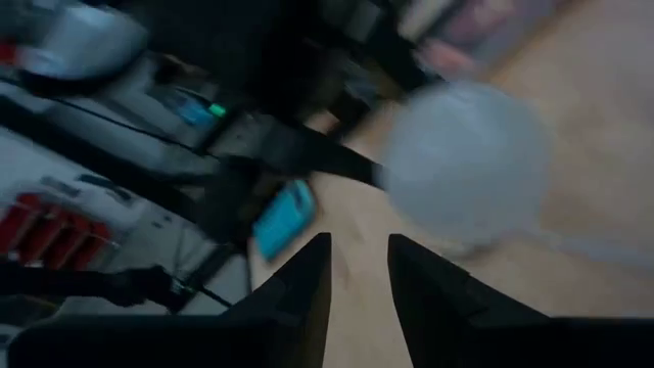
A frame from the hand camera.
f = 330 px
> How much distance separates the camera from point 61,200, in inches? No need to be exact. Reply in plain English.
The camera is separated from point 61,200 by 158 in.
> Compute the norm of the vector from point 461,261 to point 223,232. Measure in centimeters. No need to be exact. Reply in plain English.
As the crow flies, point 461,261 to point 223,232 is 29 cm.
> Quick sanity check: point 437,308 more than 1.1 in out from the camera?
Yes
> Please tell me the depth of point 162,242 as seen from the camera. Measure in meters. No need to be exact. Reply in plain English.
The depth of point 162,242 is 3.96 m.
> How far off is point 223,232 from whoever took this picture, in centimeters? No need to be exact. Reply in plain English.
Point 223,232 has a depth from the camera of 17 cm.
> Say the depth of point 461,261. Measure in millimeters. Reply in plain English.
The depth of point 461,261 is 368 mm.
